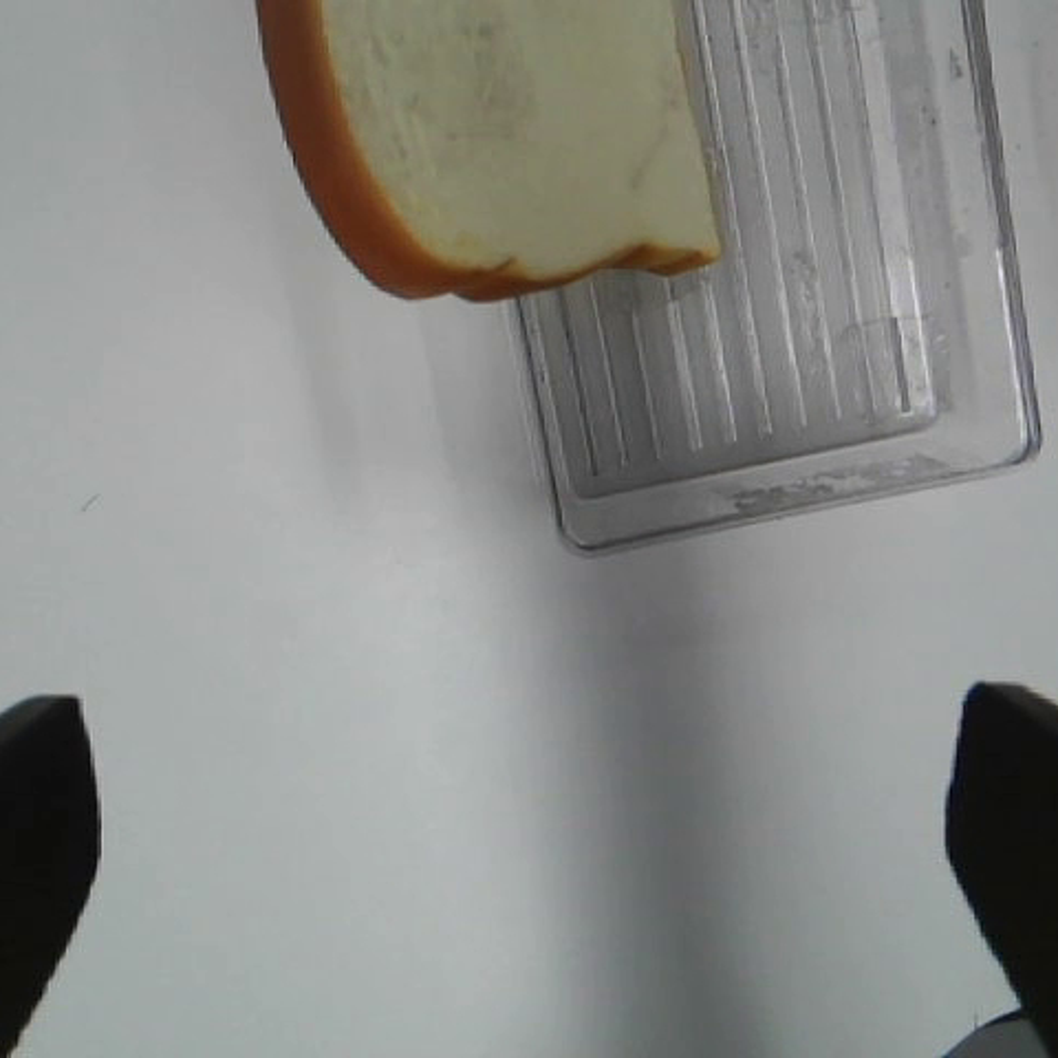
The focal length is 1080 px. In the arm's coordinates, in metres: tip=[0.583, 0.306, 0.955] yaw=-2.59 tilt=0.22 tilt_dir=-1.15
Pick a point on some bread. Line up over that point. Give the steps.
Bread: at (494, 148)
Going straight down, the gripper lands at: (488, 482)
Error right in the picture: about -0.001 m
Error up in the picture: about 0.089 m
Picture right, in the arm's axes = (cos(yaw), sin(yaw)) = (cos(-2.59), sin(-2.59)) = (-0.852, -0.524)
Picture up, in the arm's axes = (-sin(yaw), cos(yaw)) = (0.524, -0.852)
Move = error right * picture right + error up * picture up = -0.001 * (-0.852, -0.524) + 0.089 * (0.524, -0.852) = (0.047, -0.075) m
Target = tip + move = (0.583, 0.306) + (0.047, -0.075) = (0.630, 0.231) m
Distance to move = sqrt(0.047^2 + (-0.075)^2) = 0.089 m
Lined up before the move (within 0.02 m)? 0.089 >= 0.02, so no
